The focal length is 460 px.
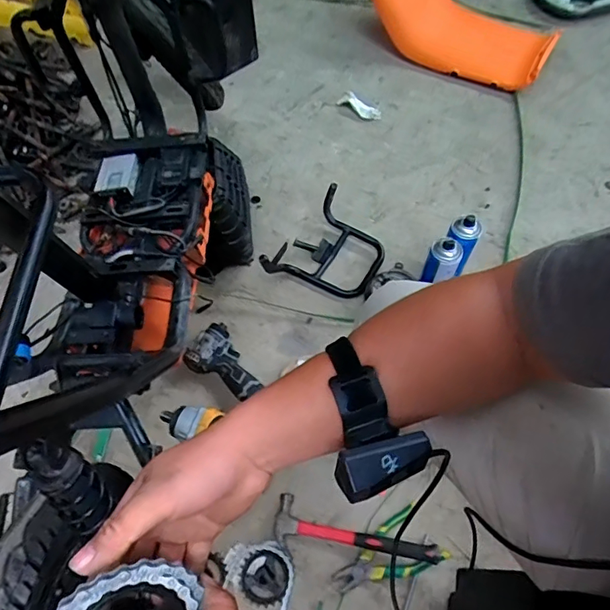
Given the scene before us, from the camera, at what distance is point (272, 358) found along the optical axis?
3.129ft

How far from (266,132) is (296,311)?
455mm

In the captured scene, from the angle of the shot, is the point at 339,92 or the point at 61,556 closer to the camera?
the point at 61,556

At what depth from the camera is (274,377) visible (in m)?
0.935

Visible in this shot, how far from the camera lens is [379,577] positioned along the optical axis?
757 mm

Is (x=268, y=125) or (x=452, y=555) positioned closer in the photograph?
(x=452, y=555)

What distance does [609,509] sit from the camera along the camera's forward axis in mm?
381

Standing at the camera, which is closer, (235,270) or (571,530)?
(571,530)

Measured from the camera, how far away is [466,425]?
40.6 cm

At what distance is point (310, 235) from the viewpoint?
1040mm

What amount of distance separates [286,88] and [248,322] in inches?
23.66

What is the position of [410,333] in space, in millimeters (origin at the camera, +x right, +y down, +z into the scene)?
(81, 22, 355)

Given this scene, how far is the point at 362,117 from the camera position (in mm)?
1099

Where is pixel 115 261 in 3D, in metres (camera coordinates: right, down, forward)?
(-0.305, -0.071, 0.745)

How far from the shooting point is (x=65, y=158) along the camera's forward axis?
1104 millimetres

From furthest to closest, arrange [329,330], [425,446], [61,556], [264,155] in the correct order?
[264,155] → [329,330] → [61,556] → [425,446]

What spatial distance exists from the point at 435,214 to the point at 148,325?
26.41 inches

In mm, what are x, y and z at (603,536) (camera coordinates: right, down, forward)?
(248, 193, 385)

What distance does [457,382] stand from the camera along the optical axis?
0.350m

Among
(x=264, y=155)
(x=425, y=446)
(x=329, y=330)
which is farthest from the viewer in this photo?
(x=264, y=155)

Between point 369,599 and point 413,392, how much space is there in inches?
22.57

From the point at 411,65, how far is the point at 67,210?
87.1cm

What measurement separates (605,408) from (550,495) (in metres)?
0.088
